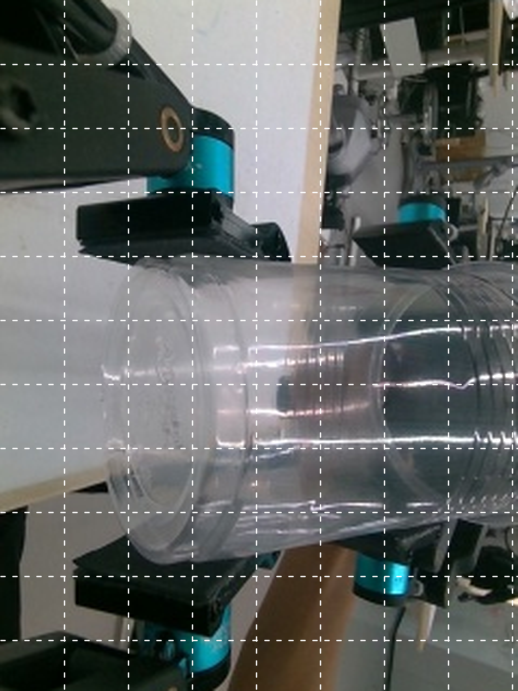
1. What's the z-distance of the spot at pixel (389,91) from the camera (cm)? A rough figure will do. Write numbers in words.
two hundred eighty-three centimetres
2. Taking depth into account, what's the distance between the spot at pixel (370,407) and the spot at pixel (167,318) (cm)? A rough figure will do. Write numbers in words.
four centimetres
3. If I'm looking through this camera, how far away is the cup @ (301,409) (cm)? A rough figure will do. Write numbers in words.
eight centimetres
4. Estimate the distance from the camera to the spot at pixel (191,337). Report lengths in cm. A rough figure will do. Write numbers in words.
eight centimetres
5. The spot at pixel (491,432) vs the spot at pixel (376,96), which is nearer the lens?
the spot at pixel (491,432)
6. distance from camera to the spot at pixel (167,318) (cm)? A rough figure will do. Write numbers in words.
eight centimetres
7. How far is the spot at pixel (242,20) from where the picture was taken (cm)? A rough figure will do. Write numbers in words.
thirty-nine centimetres
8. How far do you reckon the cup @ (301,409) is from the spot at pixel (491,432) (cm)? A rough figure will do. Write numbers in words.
four centimetres
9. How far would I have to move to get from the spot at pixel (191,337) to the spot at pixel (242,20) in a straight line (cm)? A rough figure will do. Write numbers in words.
forty-one centimetres
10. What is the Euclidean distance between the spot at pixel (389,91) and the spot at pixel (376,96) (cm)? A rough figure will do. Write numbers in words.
eleven centimetres
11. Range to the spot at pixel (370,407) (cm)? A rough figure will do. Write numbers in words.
nine centimetres
